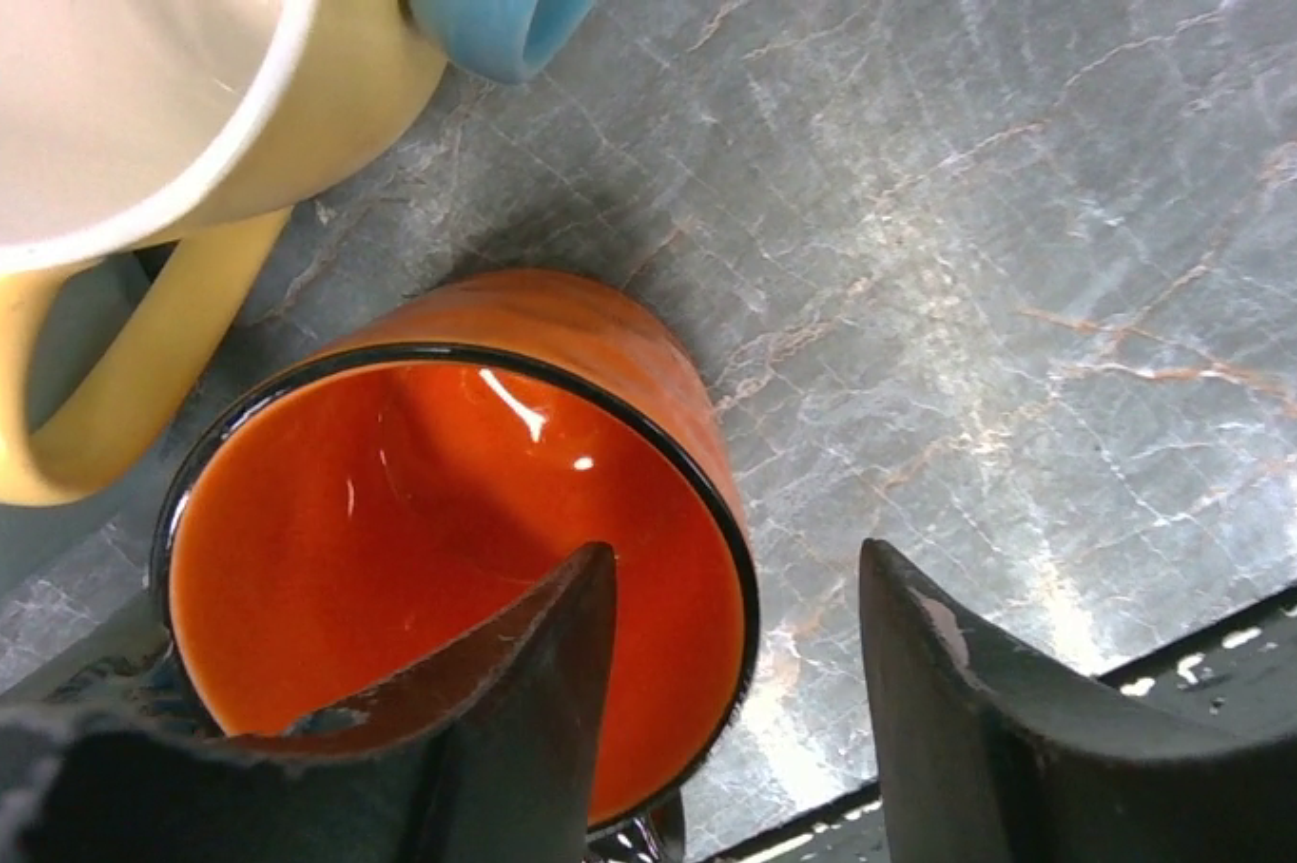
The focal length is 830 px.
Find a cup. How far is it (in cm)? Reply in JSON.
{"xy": [487, 436], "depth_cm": 19.8}
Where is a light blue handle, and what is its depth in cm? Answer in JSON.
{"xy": [499, 37], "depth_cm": 9.6}
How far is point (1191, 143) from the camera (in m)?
0.190
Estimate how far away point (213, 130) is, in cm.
15.1
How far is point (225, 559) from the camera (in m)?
0.122
